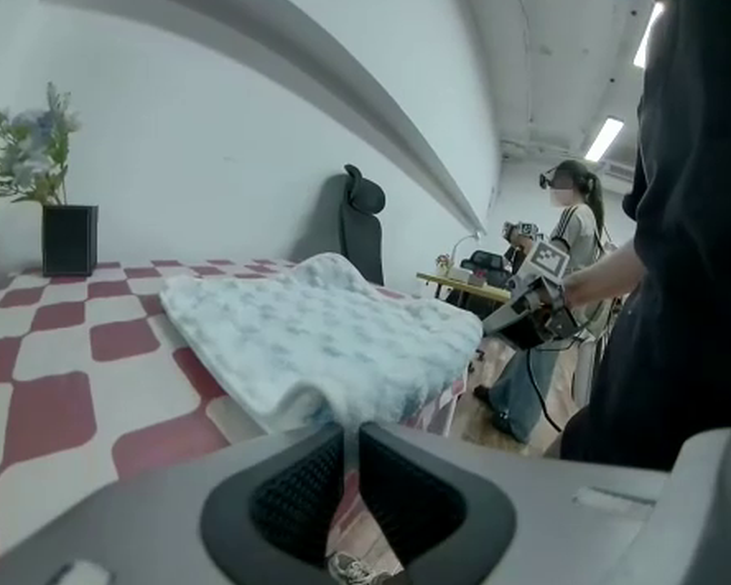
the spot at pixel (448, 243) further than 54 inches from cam yes
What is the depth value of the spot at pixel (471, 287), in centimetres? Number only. 150.4
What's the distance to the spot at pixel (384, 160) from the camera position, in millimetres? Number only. 1244
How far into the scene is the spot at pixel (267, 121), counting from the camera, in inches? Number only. 25.4
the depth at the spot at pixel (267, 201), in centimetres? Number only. 74.5
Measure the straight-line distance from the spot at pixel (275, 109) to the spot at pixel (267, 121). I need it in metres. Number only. 0.052
